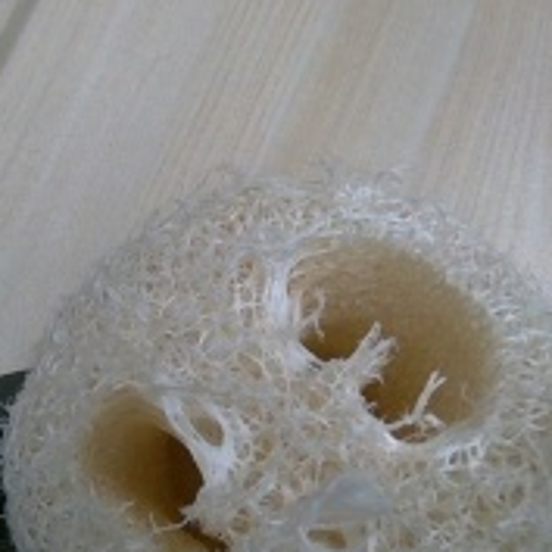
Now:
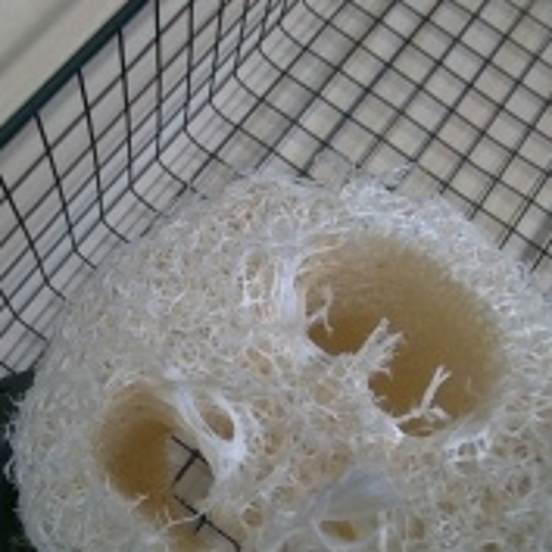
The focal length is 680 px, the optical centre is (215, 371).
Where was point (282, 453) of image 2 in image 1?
moved
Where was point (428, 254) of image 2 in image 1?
moved
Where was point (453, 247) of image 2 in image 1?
moved
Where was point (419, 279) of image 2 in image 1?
moved
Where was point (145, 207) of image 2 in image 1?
out of view
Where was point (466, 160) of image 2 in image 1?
out of view
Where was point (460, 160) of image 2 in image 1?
out of view
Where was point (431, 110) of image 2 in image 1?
out of view
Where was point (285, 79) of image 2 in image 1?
out of view
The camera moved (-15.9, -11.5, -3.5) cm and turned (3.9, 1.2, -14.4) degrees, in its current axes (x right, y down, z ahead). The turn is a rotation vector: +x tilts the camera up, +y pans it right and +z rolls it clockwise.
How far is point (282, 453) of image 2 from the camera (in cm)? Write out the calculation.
Same point in image 1: it moved, so can't triangulate
Depth ≈ 6.6 cm
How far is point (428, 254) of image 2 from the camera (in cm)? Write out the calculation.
Same point in image 1: it moved, so can't triangulate
Depth ≈ 7.4 cm
